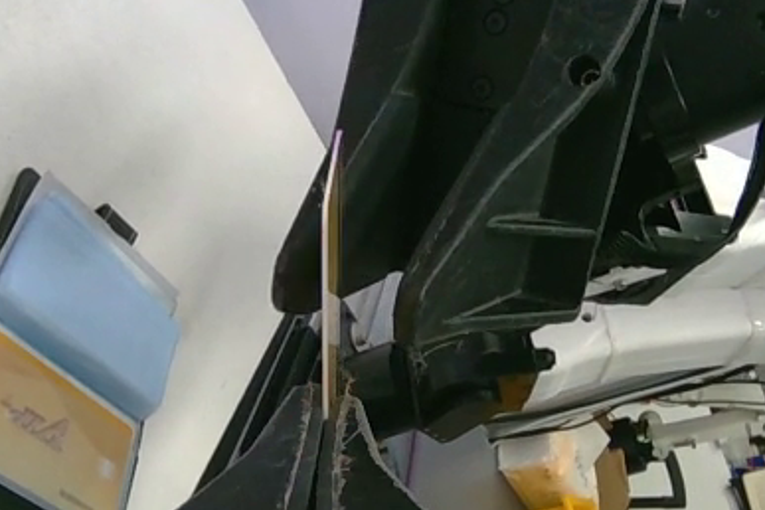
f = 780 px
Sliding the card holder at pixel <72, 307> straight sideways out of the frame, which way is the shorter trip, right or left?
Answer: left
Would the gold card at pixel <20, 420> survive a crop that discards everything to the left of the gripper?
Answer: no
